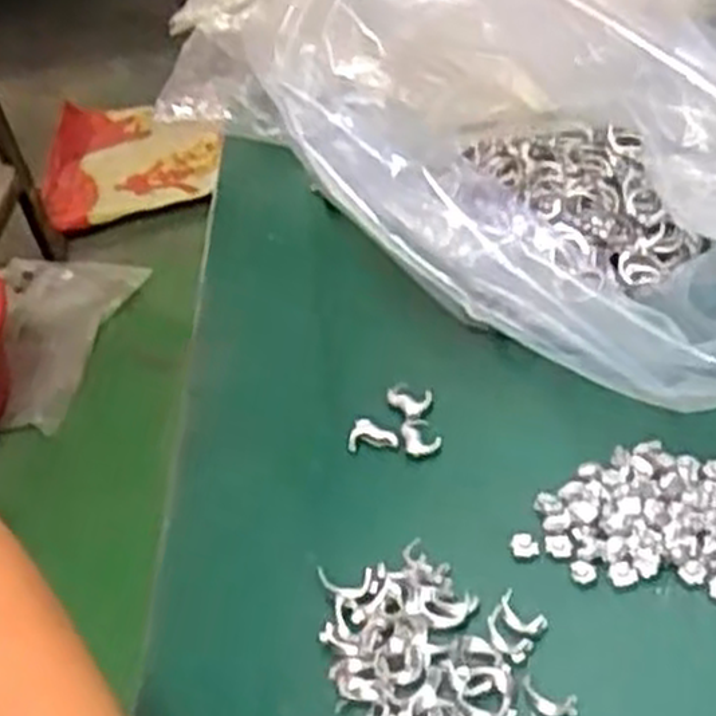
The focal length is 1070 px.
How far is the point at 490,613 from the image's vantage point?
38.1 centimetres

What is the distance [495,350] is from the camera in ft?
1.58

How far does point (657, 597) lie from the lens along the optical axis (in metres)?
0.38

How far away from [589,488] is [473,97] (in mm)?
246

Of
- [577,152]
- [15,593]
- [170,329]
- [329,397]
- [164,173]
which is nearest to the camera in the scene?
[15,593]

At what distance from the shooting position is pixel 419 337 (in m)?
0.50

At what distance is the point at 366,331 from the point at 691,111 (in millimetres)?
178

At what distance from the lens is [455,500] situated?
427 mm

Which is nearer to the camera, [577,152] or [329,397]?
[329,397]

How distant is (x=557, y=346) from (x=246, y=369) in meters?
0.16

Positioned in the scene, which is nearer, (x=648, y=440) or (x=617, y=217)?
(x=648, y=440)

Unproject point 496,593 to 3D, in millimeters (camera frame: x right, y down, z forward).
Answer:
(50, 83, 386)

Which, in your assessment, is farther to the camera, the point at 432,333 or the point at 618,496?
the point at 432,333

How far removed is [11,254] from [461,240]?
1.53 metres

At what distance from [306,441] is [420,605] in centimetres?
10.3

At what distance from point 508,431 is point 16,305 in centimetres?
143.4

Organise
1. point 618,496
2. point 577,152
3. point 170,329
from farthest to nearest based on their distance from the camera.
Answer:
point 170,329 → point 577,152 → point 618,496

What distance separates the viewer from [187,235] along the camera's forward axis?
68.50 inches

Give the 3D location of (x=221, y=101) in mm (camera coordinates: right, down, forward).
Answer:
(-80, -153, 629)

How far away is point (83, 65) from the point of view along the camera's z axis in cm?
241.1

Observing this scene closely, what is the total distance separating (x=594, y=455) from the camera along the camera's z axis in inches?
16.61

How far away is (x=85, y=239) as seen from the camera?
1.83 metres

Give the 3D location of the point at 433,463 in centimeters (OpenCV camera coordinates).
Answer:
(3.2, 4.2, 43.9)
